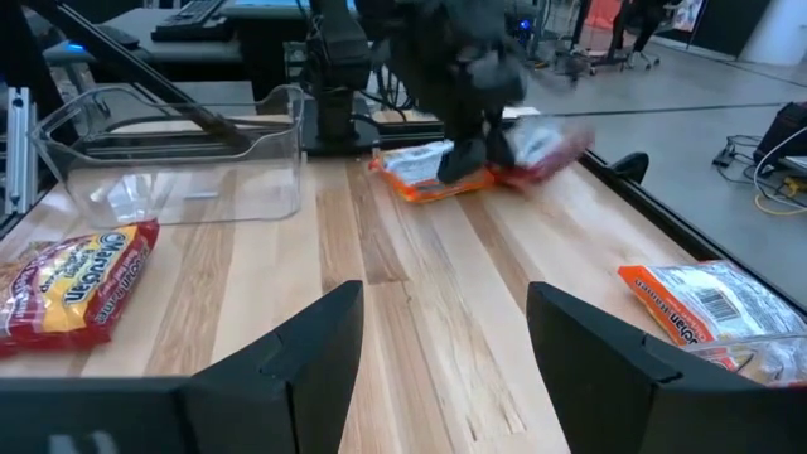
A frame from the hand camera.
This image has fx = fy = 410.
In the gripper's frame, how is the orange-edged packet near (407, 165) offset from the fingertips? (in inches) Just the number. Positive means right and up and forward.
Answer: -0.5, -2.1, 17.5
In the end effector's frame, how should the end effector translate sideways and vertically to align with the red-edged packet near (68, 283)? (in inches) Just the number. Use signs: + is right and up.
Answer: -11.1, -3.8
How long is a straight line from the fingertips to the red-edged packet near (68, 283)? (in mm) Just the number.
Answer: 353
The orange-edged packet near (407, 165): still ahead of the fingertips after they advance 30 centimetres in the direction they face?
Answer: Yes.
